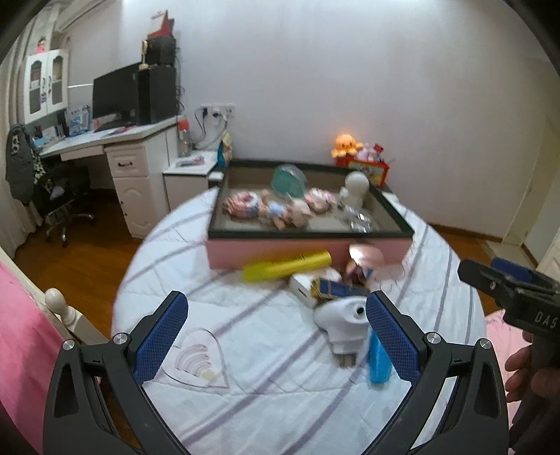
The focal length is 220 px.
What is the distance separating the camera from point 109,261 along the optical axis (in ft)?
3.552

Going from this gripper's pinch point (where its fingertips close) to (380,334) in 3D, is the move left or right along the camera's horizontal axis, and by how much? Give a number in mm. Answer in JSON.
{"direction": "right", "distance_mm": 52}

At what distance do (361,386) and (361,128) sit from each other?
150.7 cm

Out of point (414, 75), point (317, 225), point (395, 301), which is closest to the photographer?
point (395, 301)

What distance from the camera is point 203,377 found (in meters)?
0.148

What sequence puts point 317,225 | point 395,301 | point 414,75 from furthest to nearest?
point 414,75
point 317,225
point 395,301

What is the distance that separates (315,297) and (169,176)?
122.6 cm

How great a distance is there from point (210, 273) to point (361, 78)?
1.479m

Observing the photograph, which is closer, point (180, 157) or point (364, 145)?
point (364, 145)

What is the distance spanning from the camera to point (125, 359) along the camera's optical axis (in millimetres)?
51

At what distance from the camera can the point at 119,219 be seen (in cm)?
142.2

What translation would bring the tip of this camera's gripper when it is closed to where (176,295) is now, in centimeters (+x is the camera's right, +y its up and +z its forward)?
(-4.9, 0.2, -3.4)

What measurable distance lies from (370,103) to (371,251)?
1.384 m

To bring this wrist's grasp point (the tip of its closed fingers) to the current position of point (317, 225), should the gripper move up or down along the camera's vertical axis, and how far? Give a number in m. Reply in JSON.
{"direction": "up", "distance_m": 0.043}

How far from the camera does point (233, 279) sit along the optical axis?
0.804 feet

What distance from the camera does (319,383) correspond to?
0.502 ft

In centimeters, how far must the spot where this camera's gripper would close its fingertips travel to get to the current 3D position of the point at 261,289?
11.3

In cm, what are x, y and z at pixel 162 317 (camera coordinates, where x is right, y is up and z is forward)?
(-4.9, -3.8, 8.0)

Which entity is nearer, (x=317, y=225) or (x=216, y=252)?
(x=216, y=252)

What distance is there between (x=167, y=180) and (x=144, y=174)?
0.617 feet

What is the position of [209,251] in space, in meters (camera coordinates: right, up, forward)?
(-0.075, -0.025, 0.242)

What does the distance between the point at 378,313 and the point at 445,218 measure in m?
2.240

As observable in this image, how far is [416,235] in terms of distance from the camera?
1.149 feet

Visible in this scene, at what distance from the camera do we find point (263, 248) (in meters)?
0.245

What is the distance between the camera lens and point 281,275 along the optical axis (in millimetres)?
241

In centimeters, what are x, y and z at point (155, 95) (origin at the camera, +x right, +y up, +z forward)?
(-69.4, 78.6, 93.9)

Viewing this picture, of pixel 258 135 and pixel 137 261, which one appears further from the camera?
pixel 258 135
